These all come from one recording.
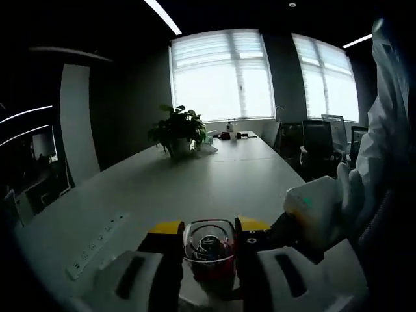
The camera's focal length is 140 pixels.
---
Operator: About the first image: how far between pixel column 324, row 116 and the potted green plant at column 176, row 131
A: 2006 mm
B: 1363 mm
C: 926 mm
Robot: A
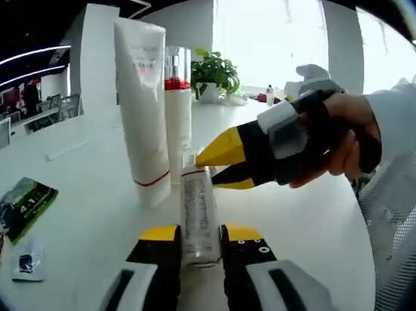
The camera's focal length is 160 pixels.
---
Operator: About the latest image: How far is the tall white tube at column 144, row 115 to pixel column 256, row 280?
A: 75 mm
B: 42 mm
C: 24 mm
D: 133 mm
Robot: D
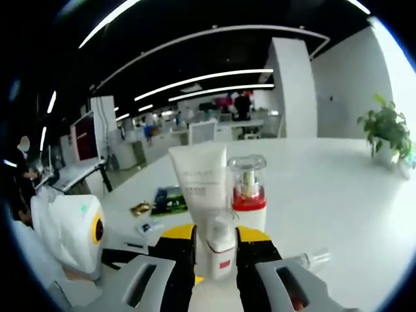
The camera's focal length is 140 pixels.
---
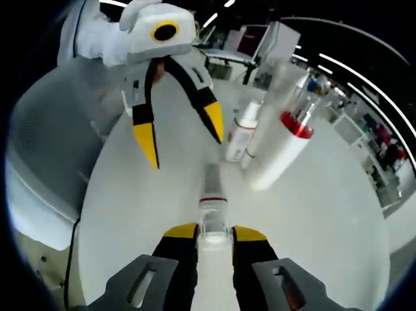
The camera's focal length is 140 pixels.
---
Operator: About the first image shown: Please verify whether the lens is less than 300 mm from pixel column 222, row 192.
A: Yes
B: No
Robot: B
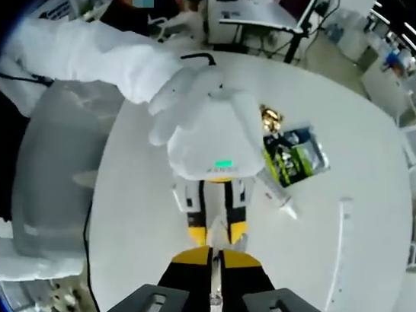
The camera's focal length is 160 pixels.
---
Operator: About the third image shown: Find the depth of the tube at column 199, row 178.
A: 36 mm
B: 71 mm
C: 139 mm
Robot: C
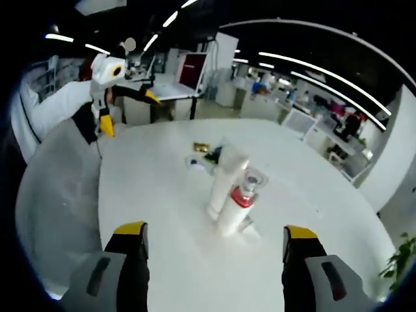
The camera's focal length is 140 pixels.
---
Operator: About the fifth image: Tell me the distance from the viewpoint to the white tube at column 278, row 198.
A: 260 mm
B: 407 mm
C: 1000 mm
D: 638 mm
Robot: A
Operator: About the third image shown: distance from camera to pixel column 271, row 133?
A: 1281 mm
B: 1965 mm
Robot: B
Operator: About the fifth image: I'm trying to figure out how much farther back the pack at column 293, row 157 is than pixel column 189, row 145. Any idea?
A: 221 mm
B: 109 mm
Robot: A
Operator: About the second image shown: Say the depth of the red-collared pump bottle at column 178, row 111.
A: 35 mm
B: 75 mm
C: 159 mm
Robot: C
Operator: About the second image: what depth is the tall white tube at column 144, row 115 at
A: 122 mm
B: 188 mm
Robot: A
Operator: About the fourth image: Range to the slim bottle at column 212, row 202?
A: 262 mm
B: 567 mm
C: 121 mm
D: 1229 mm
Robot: C
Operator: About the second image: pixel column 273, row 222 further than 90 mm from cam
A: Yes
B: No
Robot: A
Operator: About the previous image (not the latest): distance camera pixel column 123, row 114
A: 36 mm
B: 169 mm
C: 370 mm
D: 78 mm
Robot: C
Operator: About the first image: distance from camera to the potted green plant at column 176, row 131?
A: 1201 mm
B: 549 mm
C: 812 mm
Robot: C
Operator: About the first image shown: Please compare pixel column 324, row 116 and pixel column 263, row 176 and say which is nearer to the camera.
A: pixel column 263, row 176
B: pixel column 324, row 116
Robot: A
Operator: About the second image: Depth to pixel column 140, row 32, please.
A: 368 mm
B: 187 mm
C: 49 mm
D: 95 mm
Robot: D
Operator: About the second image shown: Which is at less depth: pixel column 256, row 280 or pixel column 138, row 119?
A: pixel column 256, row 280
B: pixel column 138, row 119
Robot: A
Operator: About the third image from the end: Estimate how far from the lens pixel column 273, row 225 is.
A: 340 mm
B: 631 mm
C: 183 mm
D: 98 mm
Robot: C
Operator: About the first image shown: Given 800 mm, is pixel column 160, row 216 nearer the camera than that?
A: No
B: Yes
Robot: B
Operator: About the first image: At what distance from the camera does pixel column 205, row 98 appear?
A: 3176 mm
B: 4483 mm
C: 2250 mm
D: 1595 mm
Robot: C
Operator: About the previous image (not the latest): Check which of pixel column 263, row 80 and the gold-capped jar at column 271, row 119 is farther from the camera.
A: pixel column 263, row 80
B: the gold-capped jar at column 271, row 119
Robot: A
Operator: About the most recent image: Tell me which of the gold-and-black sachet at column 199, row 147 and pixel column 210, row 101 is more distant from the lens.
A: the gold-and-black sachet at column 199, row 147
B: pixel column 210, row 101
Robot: B
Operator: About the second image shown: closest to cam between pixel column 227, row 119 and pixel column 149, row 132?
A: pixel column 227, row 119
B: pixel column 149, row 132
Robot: B
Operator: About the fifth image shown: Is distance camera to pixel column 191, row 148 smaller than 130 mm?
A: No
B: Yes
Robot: B
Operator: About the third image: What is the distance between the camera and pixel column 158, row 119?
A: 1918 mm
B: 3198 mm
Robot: B
